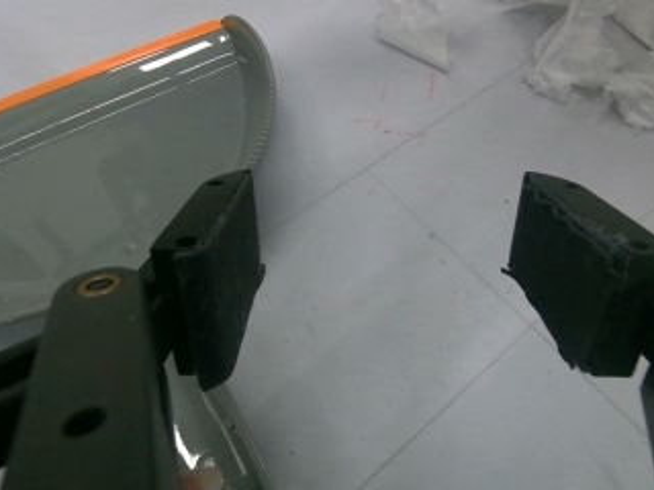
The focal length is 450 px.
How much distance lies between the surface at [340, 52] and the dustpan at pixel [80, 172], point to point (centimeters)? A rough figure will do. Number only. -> 14
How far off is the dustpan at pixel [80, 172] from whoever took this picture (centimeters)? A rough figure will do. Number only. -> 20
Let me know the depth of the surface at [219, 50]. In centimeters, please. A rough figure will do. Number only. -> 23
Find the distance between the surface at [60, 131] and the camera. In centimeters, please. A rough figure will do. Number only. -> 21
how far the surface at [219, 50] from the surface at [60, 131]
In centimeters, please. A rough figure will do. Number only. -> 9
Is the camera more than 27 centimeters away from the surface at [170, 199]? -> no
